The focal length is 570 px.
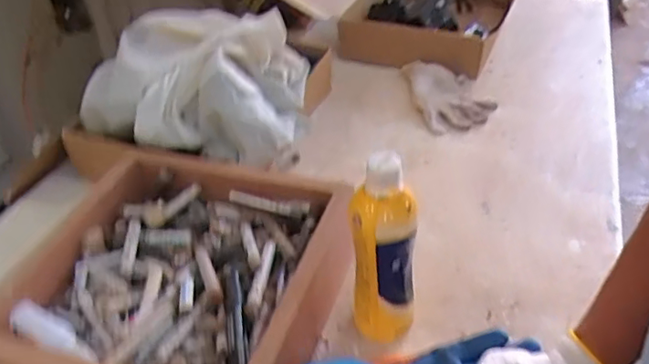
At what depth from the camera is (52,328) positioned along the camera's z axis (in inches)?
21.55

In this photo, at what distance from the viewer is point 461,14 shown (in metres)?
1.20

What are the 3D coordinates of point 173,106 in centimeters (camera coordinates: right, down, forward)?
(-20.2, -10.1, 76.6)

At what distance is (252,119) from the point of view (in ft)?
2.32

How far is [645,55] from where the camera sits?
8.178 feet

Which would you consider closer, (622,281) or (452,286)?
(622,281)

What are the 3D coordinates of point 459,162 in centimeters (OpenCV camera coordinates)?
(19.2, -2.7, 80.3)

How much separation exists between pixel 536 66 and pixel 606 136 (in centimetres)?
22.2

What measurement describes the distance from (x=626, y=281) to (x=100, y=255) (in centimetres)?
52.9

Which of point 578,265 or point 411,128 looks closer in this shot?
point 578,265

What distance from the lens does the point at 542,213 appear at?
721mm

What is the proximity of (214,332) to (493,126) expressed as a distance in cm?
53.7

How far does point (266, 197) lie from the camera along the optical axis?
0.65 metres

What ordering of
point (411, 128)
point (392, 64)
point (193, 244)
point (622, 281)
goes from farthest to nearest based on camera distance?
1. point (392, 64)
2. point (411, 128)
3. point (193, 244)
4. point (622, 281)

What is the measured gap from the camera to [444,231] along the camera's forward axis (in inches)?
27.85

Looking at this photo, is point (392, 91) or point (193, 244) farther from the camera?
point (392, 91)

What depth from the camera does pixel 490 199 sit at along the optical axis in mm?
746

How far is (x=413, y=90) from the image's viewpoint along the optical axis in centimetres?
93.1

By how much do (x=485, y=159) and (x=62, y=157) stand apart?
0.61m

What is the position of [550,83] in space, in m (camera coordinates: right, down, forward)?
(0.379, -0.165, 0.943)

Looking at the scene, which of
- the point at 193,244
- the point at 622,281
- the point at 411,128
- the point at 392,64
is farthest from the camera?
the point at 392,64

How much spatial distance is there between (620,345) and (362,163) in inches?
17.20

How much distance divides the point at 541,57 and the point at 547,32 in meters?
0.08
